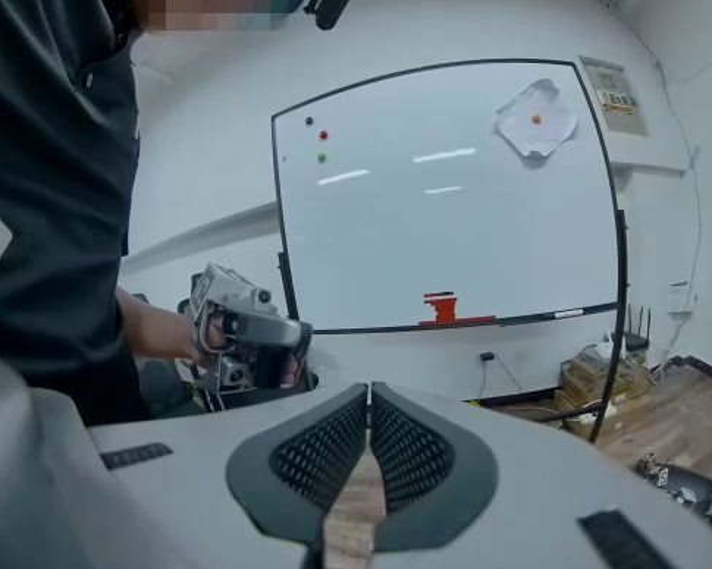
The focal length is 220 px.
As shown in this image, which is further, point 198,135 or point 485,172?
point 198,135

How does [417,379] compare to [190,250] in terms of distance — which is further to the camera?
[190,250]

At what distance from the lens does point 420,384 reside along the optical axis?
1286mm

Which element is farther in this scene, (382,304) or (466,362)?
(466,362)

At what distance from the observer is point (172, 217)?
1.544 meters

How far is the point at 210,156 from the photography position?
1.343 metres

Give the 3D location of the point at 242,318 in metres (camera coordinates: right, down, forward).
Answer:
(-0.103, 0.032, 0.193)

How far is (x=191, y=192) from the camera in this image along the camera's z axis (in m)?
1.440

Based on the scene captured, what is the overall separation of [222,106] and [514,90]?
6.106 feet

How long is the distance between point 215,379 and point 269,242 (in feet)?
4.104

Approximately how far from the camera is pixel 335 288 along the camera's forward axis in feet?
2.511

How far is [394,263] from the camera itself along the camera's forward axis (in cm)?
68.8

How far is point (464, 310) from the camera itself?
25.26 inches

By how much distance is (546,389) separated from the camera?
1050 mm

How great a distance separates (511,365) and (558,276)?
83.3cm

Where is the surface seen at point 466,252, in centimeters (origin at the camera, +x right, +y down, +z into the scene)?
(32.9, -9.4, 61.3)

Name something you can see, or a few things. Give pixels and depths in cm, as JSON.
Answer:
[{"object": "whiteboard tray", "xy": [460, 321], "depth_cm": 65.1}]

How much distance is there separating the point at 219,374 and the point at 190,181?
191.6 centimetres
